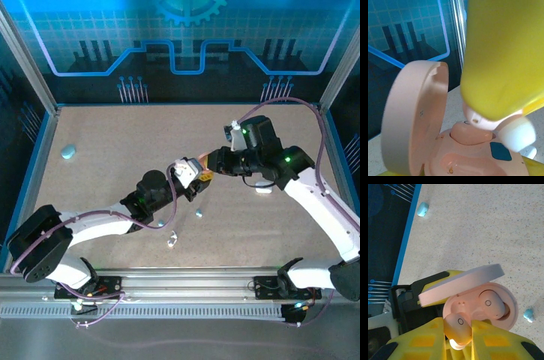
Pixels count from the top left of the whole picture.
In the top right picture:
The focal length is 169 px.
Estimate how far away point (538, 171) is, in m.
0.066
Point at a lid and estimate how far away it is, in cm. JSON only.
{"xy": [409, 121], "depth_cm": 4.3}
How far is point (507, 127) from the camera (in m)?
0.058
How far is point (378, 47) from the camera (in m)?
0.505
